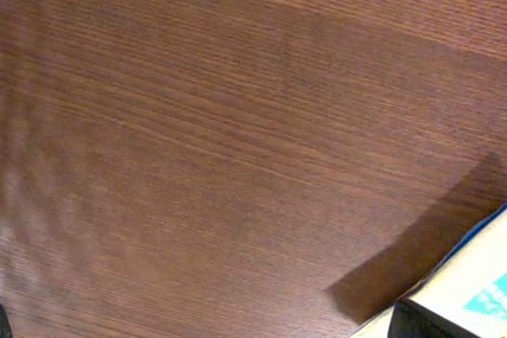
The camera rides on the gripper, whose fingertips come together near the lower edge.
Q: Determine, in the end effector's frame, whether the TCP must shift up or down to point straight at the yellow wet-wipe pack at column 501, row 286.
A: down
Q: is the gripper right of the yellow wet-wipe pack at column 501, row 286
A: no
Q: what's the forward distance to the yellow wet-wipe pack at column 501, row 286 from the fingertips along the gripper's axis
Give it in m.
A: 0.115
